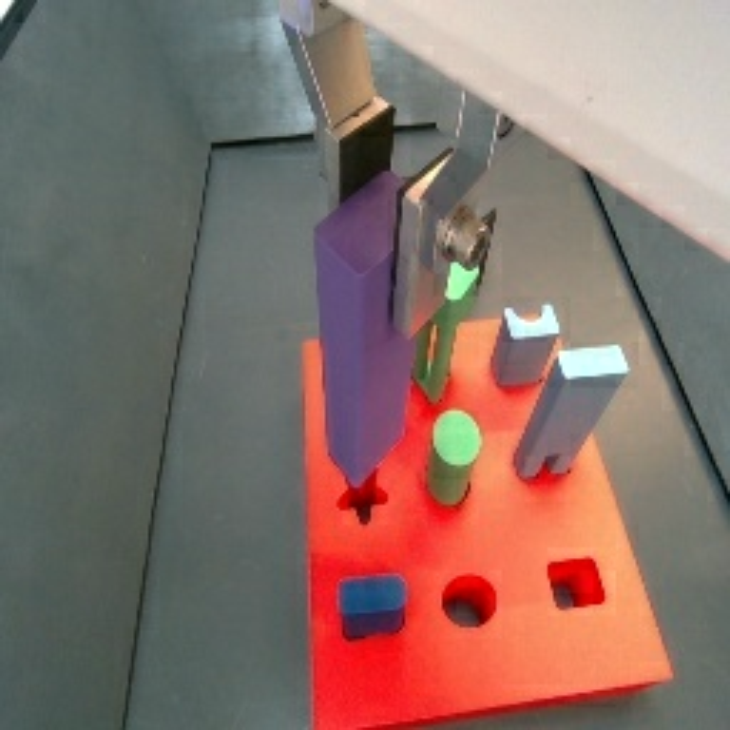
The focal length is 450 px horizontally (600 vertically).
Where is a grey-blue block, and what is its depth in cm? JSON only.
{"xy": [583, 383], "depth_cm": 26.4}
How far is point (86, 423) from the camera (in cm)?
36.1
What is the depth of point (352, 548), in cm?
31.9
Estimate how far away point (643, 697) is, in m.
0.32
